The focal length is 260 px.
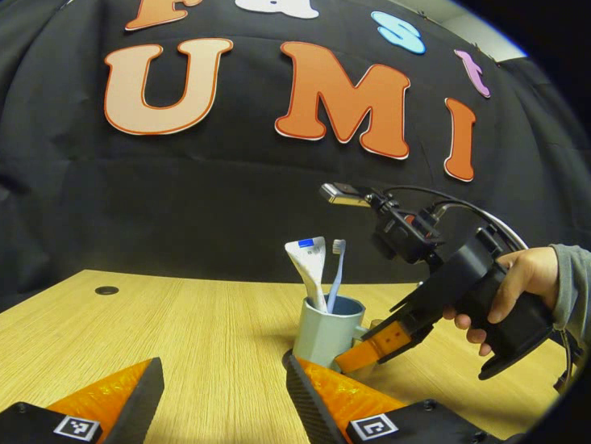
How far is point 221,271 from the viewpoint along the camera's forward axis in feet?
1.880

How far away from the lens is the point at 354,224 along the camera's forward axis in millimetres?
642

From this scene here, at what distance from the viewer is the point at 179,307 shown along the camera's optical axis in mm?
460

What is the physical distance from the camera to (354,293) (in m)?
0.648

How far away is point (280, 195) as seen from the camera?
0.573m

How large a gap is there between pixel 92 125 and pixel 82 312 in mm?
472

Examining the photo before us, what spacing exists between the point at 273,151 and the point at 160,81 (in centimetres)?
31.4

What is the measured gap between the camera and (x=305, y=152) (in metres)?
0.566

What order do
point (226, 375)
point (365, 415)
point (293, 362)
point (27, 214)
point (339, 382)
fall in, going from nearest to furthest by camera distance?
point (365, 415), point (339, 382), point (293, 362), point (226, 375), point (27, 214)

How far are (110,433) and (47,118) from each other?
2.372ft

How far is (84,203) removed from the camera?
0.437 meters

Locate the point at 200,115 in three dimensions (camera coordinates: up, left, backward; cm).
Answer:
(26.1, 18.2, -47.8)

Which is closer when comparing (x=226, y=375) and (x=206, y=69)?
(x=226, y=375)

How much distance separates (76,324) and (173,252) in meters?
0.286

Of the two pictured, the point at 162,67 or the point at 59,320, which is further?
the point at 162,67

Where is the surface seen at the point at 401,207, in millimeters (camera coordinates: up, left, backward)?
(53, -295, -667)

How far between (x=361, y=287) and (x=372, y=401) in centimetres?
62.9

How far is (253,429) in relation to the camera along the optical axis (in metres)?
0.188

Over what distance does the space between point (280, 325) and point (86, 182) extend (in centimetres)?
55.3

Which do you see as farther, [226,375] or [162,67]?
[162,67]

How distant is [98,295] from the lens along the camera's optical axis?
1.363 feet

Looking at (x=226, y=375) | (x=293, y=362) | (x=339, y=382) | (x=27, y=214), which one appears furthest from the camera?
(x=27, y=214)

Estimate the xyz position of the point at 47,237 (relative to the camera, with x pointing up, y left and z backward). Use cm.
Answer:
(-2.1, 58.3, -40.4)
